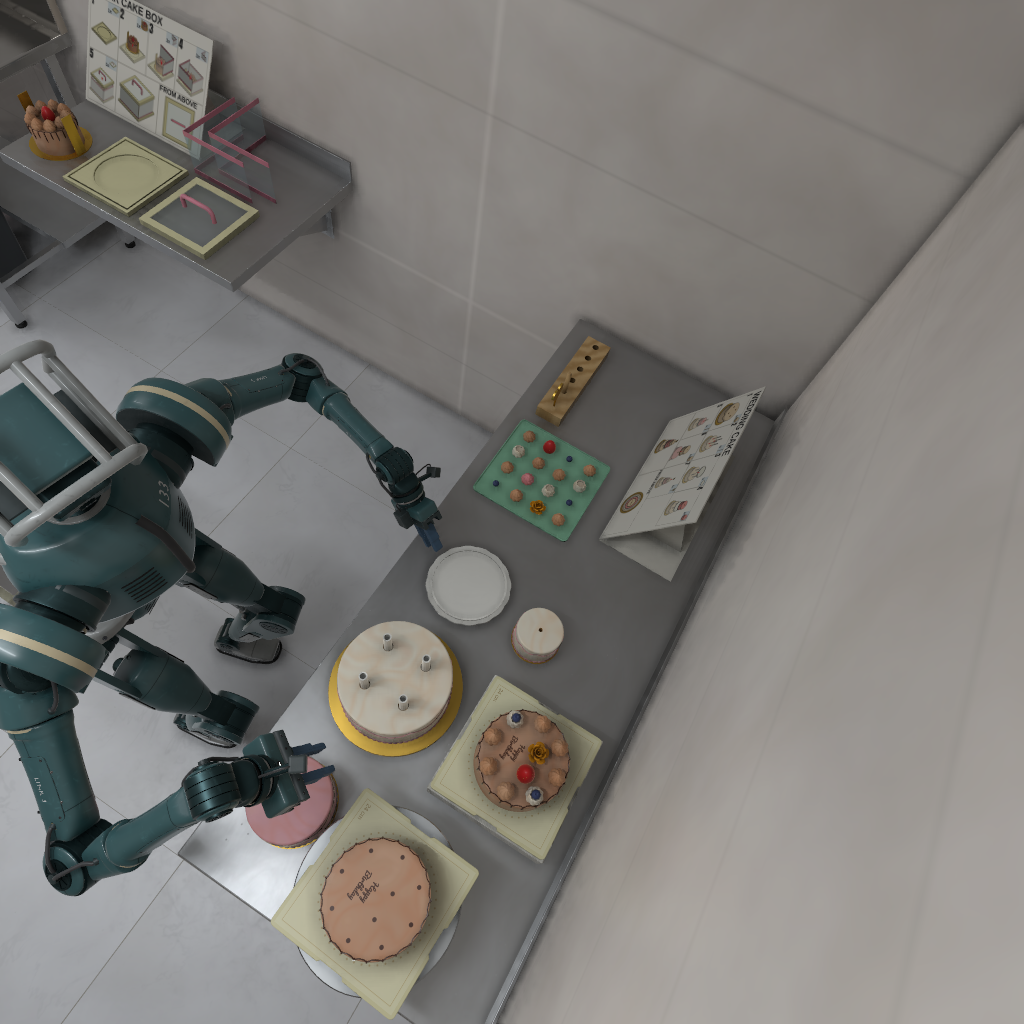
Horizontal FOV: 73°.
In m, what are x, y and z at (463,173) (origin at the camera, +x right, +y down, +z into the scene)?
(-0.126, -0.880, 1.786)

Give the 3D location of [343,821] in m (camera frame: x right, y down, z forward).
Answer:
(-0.288, 0.529, 1.173)

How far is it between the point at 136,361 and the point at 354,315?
0.854m

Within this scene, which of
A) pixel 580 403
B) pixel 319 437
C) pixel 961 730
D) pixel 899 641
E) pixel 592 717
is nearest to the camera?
pixel 961 730

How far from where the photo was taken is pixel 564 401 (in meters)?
1.763

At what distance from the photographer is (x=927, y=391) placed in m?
0.829

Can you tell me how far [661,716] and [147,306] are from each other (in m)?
2.554

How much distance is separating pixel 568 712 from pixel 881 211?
1.173m

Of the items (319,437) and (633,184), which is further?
(319,437)

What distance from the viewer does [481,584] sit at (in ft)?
4.989

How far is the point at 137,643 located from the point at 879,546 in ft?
4.480

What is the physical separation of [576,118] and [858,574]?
1.247m

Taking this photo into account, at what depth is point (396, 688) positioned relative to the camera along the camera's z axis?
1.308 metres

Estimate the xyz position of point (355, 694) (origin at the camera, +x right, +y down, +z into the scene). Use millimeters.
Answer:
(-295, 343, 1293)

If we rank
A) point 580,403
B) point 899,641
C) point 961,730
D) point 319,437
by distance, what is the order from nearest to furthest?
point 961,730, point 899,641, point 580,403, point 319,437

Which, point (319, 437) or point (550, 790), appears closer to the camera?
point (550, 790)

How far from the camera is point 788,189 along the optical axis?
1.396 m

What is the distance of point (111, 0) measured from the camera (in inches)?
73.20

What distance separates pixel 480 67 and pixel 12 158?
133.5 centimetres

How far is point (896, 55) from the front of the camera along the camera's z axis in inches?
45.03

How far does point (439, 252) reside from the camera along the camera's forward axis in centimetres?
205.1

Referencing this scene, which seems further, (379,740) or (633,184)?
(633,184)

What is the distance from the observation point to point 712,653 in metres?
1.129
